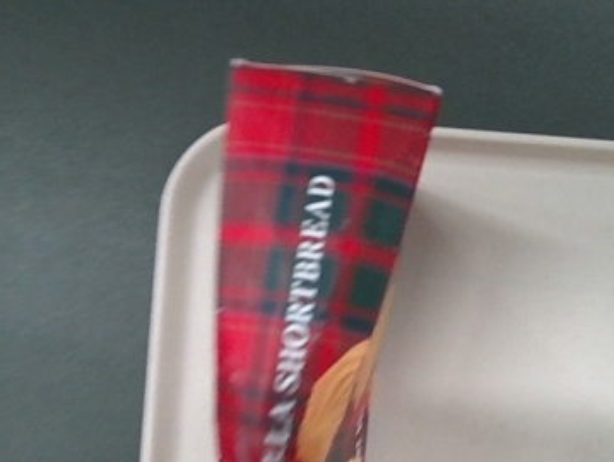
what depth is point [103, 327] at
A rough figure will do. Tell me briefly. The depth is 231 mm.
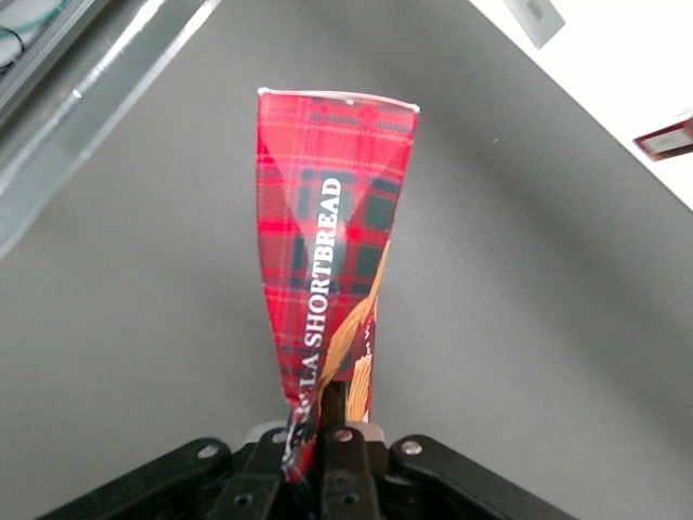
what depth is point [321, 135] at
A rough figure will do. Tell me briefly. The depth is 103 mm.
